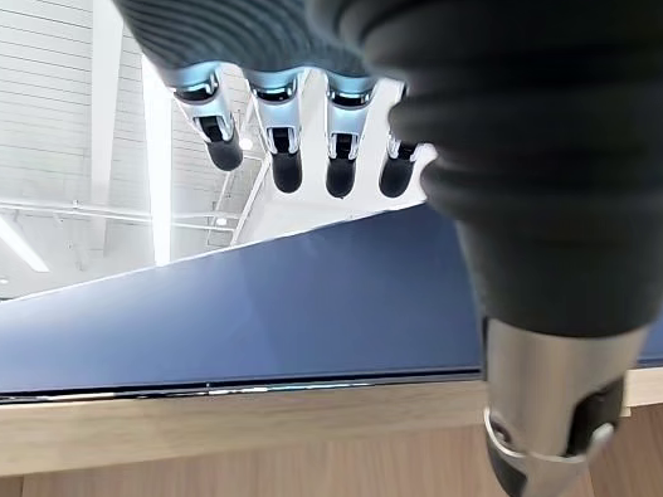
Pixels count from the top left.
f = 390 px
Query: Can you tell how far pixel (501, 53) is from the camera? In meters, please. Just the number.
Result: 0.051
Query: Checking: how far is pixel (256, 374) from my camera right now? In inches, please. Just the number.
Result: 4.1
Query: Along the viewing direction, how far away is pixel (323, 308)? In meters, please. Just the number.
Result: 0.107
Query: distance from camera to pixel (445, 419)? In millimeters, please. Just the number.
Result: 131
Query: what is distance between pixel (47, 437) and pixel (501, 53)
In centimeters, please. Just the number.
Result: 12.5
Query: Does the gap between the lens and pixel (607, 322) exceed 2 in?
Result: Yes.
